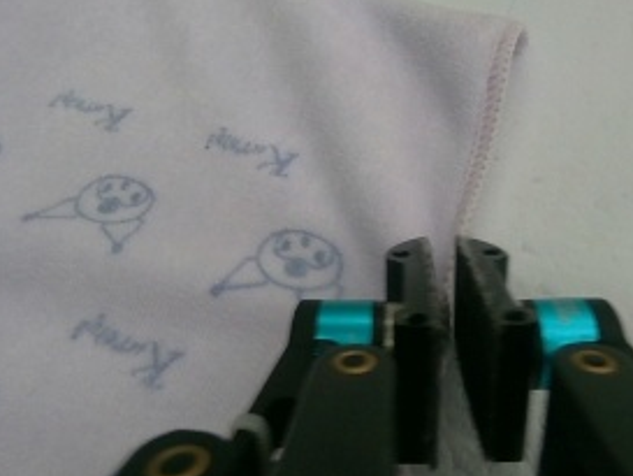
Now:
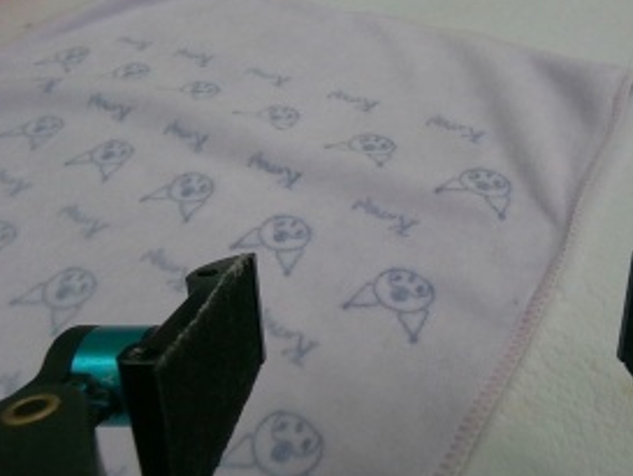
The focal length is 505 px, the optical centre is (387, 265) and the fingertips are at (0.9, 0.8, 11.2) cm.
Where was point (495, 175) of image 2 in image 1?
[315, 240]
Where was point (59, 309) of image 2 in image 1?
out of view
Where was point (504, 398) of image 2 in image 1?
out of view
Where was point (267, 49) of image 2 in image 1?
out of view
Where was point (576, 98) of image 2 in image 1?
[434, 77]
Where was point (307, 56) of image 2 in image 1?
[24, 29]
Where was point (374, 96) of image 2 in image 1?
[125, 98]
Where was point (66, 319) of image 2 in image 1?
out of view
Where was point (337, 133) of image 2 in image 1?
[59, 180]
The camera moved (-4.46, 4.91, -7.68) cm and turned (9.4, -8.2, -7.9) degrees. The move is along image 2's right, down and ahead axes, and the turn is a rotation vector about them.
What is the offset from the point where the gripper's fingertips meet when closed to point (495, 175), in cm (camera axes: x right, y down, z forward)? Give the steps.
In image 1: (315, 240)
Lens distortion: small
Without the rotation = (315, 240) rotated by (-9.4, 8.2, 7.9) degrees = (386, 318)
Parallax in y = 318 − 175 = 143 px
Pixels from centre = 318 − 265 = 53 px
Depth = (focal length × move down − pixels from centre × move ahead) / parallax = (505 × 4.91 − 53 × (-7.68)) / 143 = (2479.55 − (-407.04)) / 143 = 2886.59 / 143 = 20.2 cm
Right of the camera = (x − centre x) × depth / focal length = (495 − 387) × 20.2 / 505 = 4.3 cm
Down from the camera = (y − centre y) × depth / focal length = (175 − 265) × 20.2 / 505 = -3.6 cm
From the fingertips = (right, down, depth) − fingertips = (4.3, -3.6, 20.2) − (0.9, 0.8, 11.2) = (3.4, -4.4, 9.0) cm
Between the fingers? no
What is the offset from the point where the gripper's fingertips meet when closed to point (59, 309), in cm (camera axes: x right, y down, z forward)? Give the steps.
In image 1: out of view, so can't triangulate
Depth by eye ≈ 17.8 cm
Right of the camera = (x − centre x) × depth / focal length = (59 − 387) × 17.8 / 505 = -11.6 cm
Down from the camera = (y − centre y) × depth / focal length = (309 − 265) × 17.8 / 505 = 1.6 cm
From the fingertips = (right, down, depth) − fingertips = (-11.6, 1.6, 17.8) − (0.9, 0.8, 11.2) = (-12.5, 0.8, 6.6) cm
Between the fingers? no
